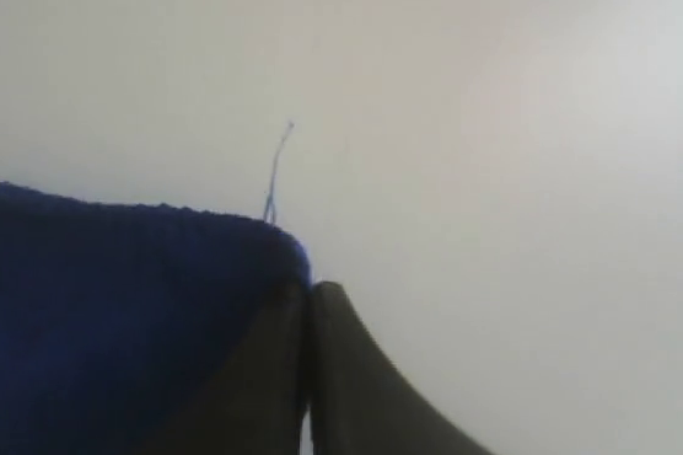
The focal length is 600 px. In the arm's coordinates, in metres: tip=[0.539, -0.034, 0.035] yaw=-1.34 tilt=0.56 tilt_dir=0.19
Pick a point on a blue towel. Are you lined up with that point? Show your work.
Blue towel: at (70, 321)
Where the gripper would land: (301, 328)
Error right in the picture ≈ -0.053 m
Error up in the picture ≈ 0.001 m
Picture right, in the arm's axes = (cos(yaw), sin(yaw)) = (cos(-1.34), sin(-1.34)) = (0.229, -0.973)
Picture up, in the arm's axes = (-sin(yaw), cos(yaw)) = (0.973, 0.229)
Move = error right × picture right + error up × picture up = -0.053 × (0.229, -0.973) + 0.001 × (0.973, 0.229) = (-0.011, 0.052) m
Target = tip + move = (0.539, -0.034) + (-0.011, 0.052) = (0.528, 0.018) m
Distance to move = √((-0.011)² + 0.052²) = 0.053 m
Lined up (within 0.02 m)? 0.053 ≥ 0.02, so no
